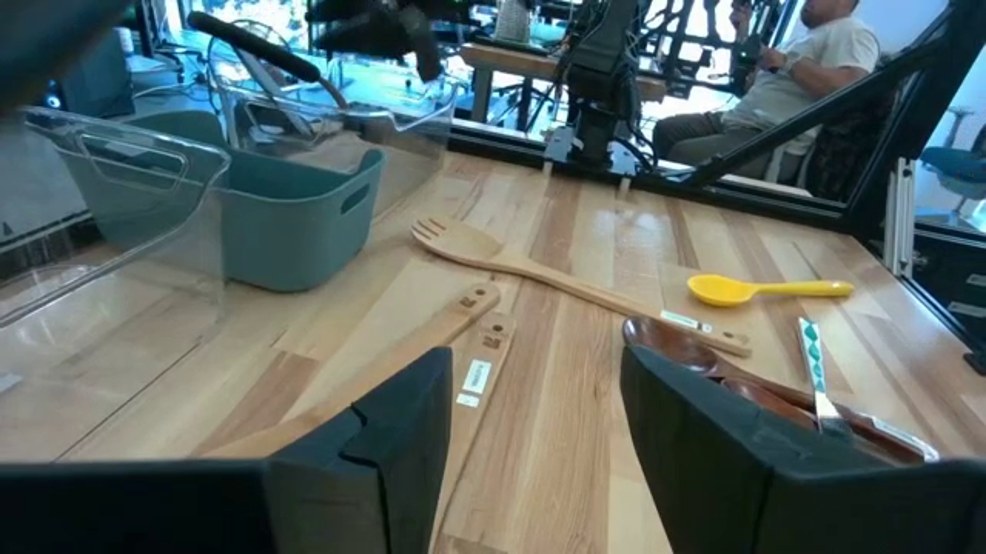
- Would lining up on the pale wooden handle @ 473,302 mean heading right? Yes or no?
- no
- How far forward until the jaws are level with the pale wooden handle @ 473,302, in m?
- 0.254 m
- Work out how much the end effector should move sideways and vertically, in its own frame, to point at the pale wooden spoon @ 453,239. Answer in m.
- left by 0.052 m and down by 0.069 m
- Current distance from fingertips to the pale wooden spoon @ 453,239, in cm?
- 37.4 cm
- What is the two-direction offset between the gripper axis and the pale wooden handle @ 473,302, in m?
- left by 0.028 m and down by 0.088 m
